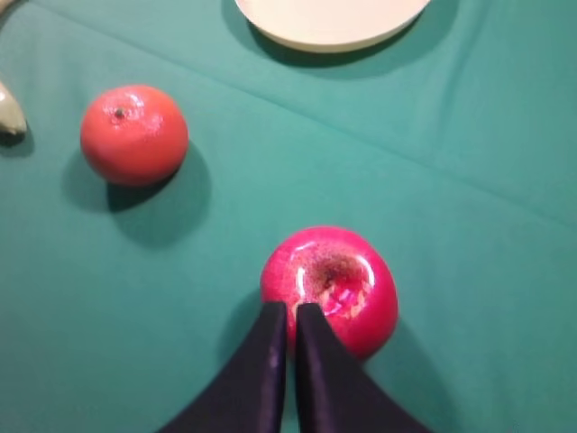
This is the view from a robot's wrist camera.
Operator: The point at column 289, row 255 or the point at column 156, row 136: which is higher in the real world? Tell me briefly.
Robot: It's the point at column 289, row 255.
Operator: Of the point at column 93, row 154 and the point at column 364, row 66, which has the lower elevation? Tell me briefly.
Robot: The point at column 364, row 66 is lower.
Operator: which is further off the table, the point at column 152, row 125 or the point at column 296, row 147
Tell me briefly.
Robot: It's the point at column 152, row 125.
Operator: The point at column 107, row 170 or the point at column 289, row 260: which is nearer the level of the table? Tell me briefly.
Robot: It's the point at column 107, row 170.
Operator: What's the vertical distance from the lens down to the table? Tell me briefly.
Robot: The camera is at 11.6 in.
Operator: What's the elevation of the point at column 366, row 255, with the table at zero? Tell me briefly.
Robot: Its height is 2.7 in.
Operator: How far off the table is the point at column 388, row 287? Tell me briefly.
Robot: It's 2.5 in up.
